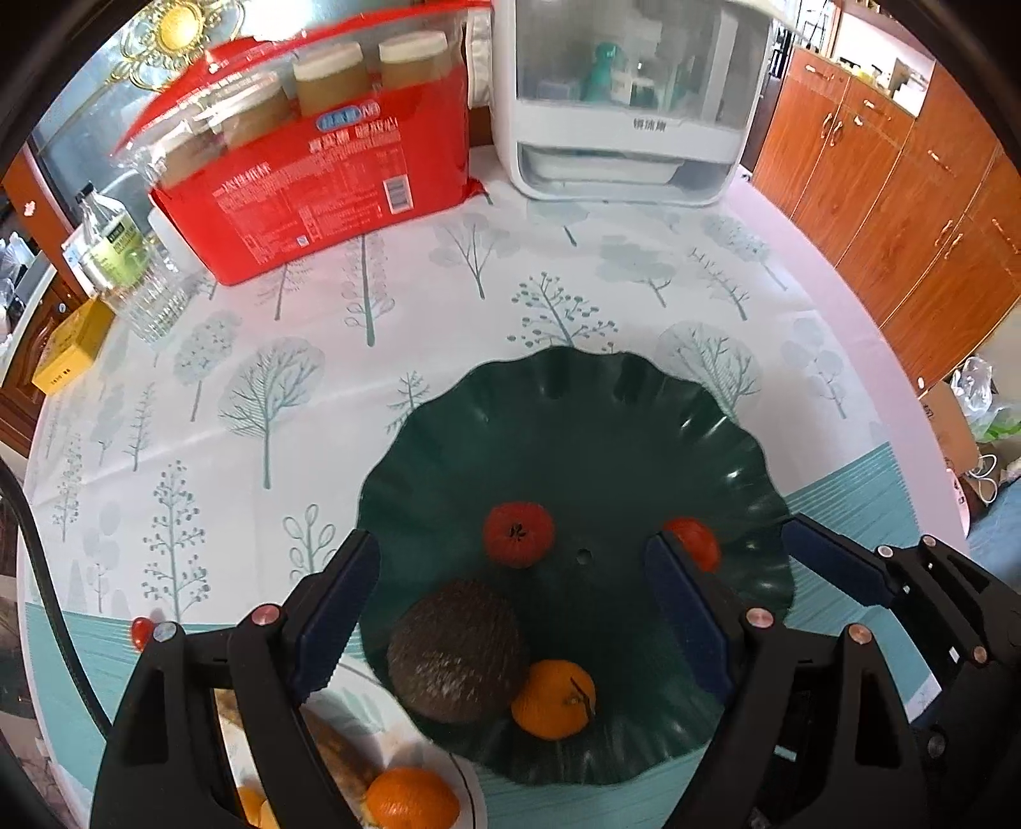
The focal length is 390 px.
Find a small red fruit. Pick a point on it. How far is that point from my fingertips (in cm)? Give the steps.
Where the fingertips would meet: pixel (507, 534), depth ≈ 13.1 cm
Small red fruit: pixel (519, 528), depth ≈ 17.9 cm
Ahead = object depth − fingertip depth = 17.9 − 13.1 = 4.8 cm
Right of the fingertips ≈ 0.5 cm
Down from the fingertips ≈ 1.0 cm
Total distance = √(ahead² + right² + down²) = √(4.8² + 0.5² + 1.0²) = 4.9 cm
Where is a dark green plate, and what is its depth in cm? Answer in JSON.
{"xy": [622, 447], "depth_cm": 22.2}
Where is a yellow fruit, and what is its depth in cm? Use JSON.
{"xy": [554, 703], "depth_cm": 14.0}
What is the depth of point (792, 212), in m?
1.303
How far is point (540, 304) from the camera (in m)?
0.283
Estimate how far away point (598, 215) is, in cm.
33.6
